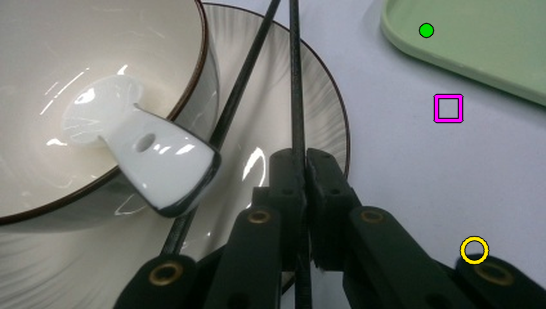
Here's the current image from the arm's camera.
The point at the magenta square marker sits 0.16m from the camera.
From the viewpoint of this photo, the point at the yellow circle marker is 0.13m away.
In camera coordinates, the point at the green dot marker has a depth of 0.19m.
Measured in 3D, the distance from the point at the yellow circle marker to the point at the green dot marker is 0.14m.
